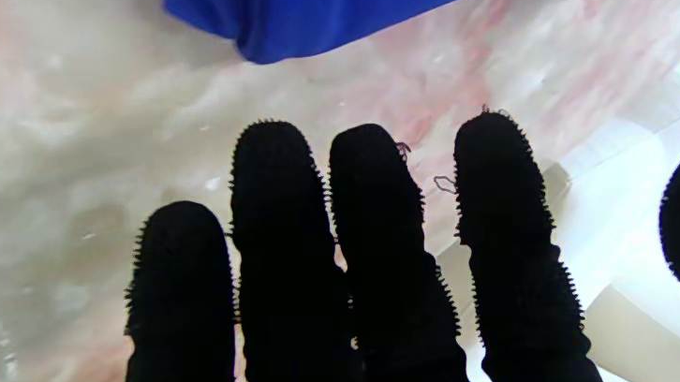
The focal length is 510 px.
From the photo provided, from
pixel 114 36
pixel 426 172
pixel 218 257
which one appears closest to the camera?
pixel 218 257

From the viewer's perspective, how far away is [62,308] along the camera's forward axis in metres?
0.21

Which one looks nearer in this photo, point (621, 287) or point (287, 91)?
point (287, 91)

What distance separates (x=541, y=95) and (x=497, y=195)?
35.0 centimetres

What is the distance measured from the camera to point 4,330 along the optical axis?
20.1 cm

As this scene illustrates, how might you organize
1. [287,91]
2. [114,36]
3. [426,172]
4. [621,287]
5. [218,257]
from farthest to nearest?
[621,287] > [426,172] > [287,91] > [114,36] > [218,257]

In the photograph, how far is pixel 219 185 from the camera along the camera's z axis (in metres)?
0.22

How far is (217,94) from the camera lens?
189 millimetres

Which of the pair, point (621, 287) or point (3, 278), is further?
point (621, 287)

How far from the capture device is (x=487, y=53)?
0.30 meters

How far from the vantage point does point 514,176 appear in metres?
0.10

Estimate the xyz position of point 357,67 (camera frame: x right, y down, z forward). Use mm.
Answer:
(9, -53, 231)

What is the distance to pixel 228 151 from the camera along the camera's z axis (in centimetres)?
21.2

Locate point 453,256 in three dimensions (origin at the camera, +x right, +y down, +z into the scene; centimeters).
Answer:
(11.5, 6.5, 49.9)

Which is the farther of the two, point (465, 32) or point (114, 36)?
point (465, 32)

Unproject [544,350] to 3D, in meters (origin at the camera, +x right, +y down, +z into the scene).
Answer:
(0.037, 0.029, 0.087)

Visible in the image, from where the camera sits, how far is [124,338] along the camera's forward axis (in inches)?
9.95

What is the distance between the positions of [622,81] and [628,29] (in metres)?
0.12

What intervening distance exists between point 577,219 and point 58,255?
50.0 centimetres

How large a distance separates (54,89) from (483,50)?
0.724ft

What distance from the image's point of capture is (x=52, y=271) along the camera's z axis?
0.20m

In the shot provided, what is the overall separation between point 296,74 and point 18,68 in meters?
0.09
